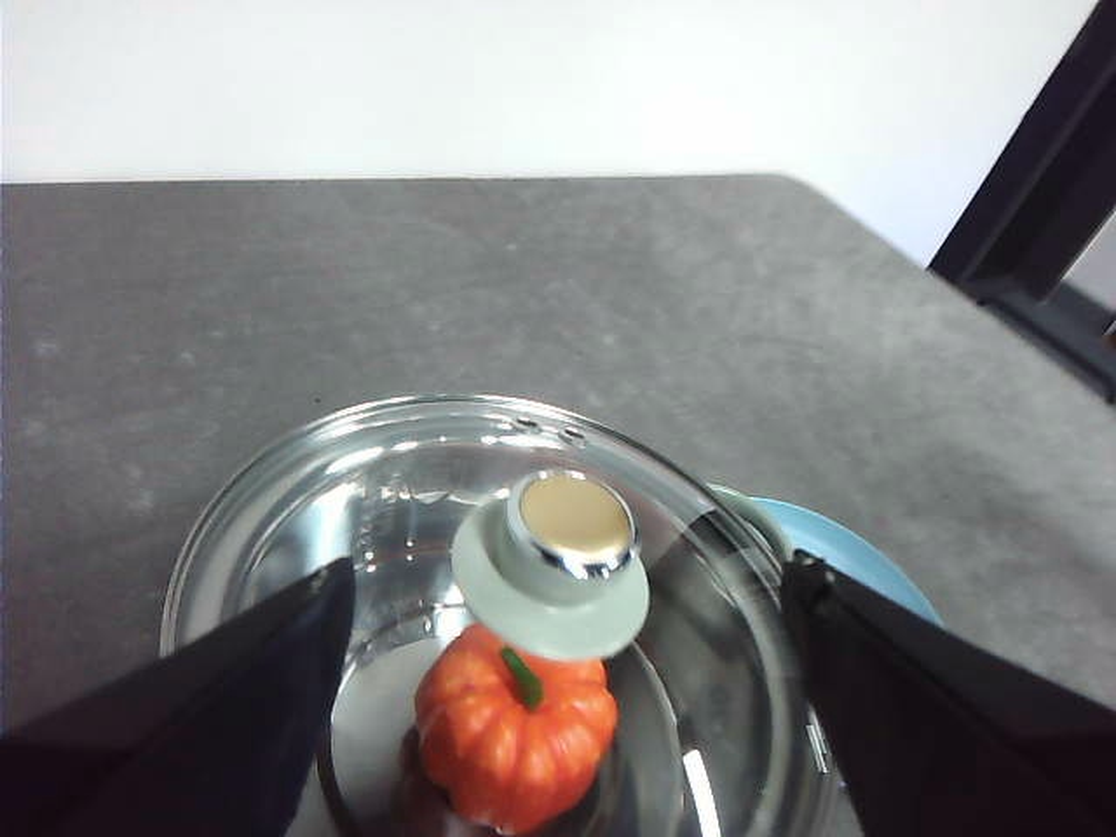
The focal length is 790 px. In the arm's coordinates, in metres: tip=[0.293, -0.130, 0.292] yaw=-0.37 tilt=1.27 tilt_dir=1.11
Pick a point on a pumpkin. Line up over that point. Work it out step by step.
Pumpkin: pixel (517, 728)
Where the gripper would land: below the image
Error right in the image ≈ 0.025 m
Error up in the image ≈ 0.076 m
Image right, in the arm's axes = (cos(yaw), sin(yaw)) = (cos(-0.37), sin(-0.37)) = (0.932, -0.362)
Image up, in the arm's axes = (-sin(yaw), cos(yaw)) = (0.362, 0.932)
Move = error right × image right + error up × image up = 0.025 × (0.932, -0.362) + 0.076 × (0.362, 0.932) = (0.051, 0.062) m
New position = tip + move = (0.293, -0.130) + (0.051, 0.062) = (0.344, -0.068) m
Distance to move = √(0.051² + 0.062²) = 0.080 m
Lined up already (within 0.02 m)? 0.080 ≥ 0.02, so no
